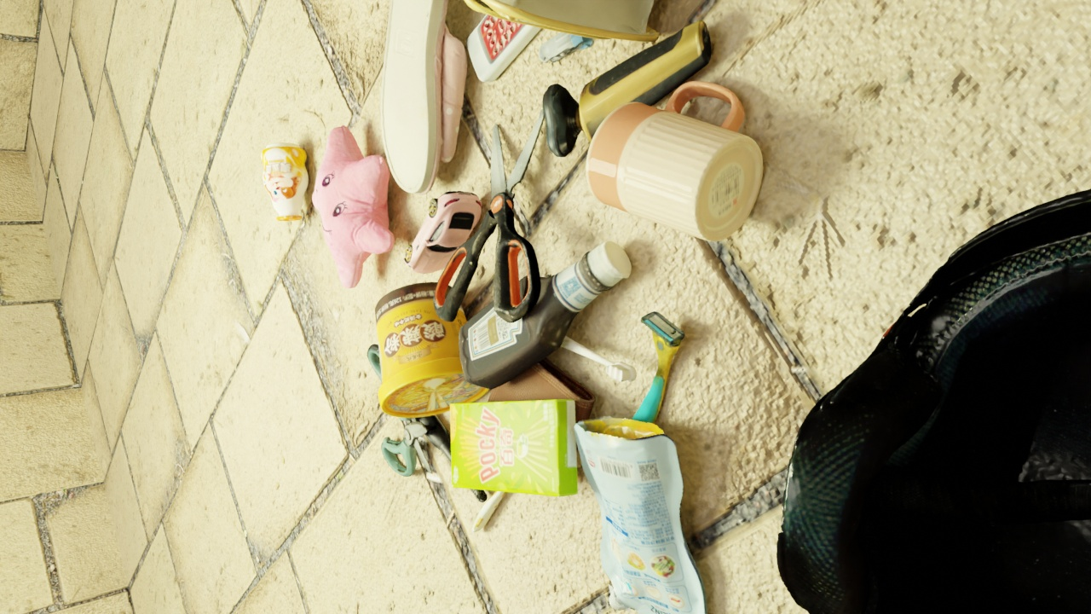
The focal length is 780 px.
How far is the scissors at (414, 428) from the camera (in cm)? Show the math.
Edges: (377, 345), (396, 474)
True size parallel to the image plane ≈ 15.7 cm
Size in pixels = √((396 − 377)² + (474 − 345)²) = 130 px
Distance = focal length × true size ÷ size in pixels = 780 × 15.7 ÷ 130 = 94.2 cm
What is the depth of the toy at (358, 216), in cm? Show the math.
Edges: (342, 126), (353, 288)
True size parallel to the image plane ≈ 20.0 cm
Size in pixels = √((353 − 342)² + (288 − 126)²) = 162 px
Distance = focal length × true size ÷ size in pixels = 780 × 20.0 ÷ 162 = 96.3 cm
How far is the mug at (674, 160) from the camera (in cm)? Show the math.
Edges: (586, 160), (763, 161)
True size parallel to the image plane ≈ 13.3 cm
Size in pixels = √((763 − 586)² + (161 − 160)²) = 177 px
Distance = focal length × true size ÷ size in pixels = 780 × 13.3 ÷ 177 = 58.6 cm
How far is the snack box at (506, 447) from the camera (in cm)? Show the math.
Edges: (450, 450), (576, 450)
True size parallel to the image plane ≈ 12.0 cm
Size in pixels = 576 − 450 = 126 px
Distance = focal length × true size ÷ size in pixels = 780 × 12.0 ÷ 126 = 74.3 cm
